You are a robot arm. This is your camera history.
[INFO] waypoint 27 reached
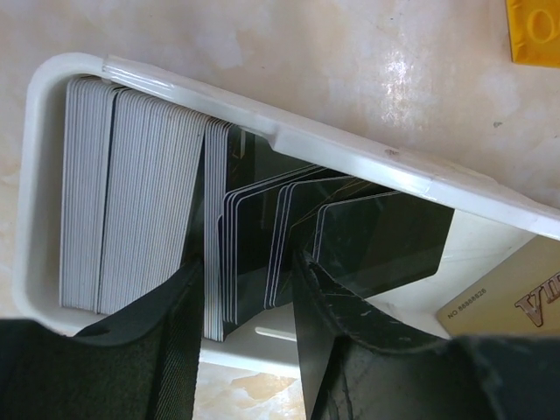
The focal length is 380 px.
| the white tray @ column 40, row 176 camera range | 109 millimeters |
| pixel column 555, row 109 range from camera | 188 millimeters |
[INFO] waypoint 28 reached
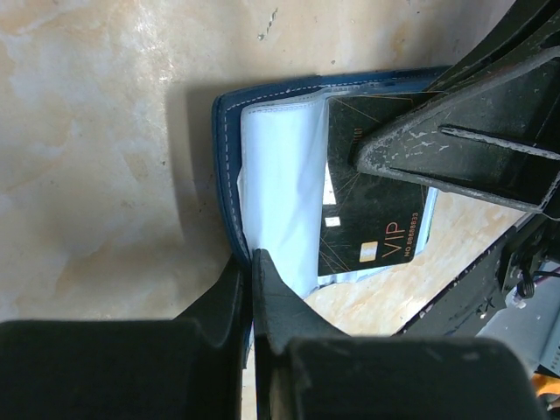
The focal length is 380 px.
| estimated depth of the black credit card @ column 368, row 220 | 181 millimeters |
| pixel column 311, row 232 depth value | 167 millimeters |
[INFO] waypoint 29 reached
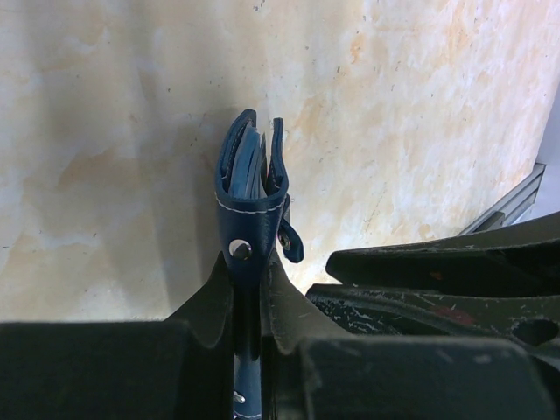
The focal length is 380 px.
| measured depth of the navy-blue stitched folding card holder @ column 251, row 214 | 99 millimeters |
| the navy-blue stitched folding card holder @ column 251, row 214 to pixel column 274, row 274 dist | 25 millimeters |
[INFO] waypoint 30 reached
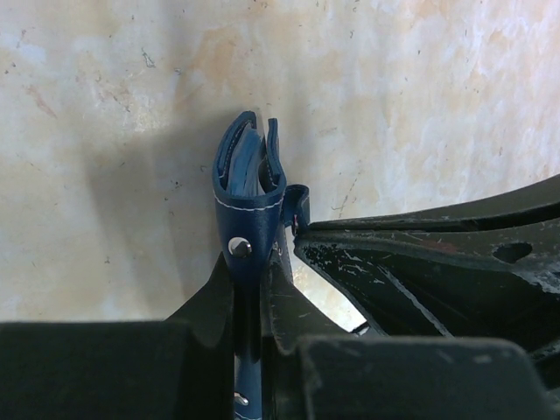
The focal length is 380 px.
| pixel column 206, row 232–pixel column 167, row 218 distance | 21 millimeters |
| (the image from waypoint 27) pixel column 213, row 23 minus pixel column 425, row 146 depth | -37 millimeters |
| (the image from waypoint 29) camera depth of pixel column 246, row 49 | 155 millimeters |
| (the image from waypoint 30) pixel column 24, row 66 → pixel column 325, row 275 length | 130 millimeters |
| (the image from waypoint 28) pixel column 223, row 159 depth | 121 millimeters |
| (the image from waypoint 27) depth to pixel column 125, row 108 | 106 millimeters |
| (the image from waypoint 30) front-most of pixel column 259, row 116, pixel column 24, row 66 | Pixel column 24, row 66 |
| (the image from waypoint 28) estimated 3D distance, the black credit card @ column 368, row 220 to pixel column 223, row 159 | 87 millimeters |
